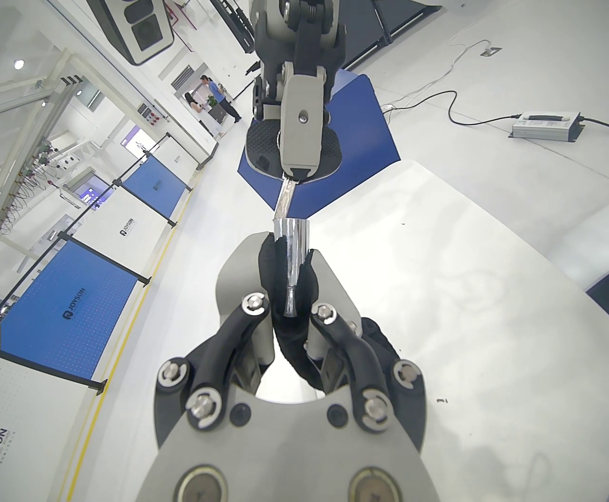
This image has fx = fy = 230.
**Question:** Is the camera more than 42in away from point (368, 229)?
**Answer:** no

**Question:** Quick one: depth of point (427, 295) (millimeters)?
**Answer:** 354mm

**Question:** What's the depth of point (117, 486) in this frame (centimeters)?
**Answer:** 129.0cm

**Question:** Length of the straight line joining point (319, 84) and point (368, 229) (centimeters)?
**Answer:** 43.3cm

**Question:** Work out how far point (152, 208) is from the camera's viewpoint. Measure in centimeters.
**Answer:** 406.8cm

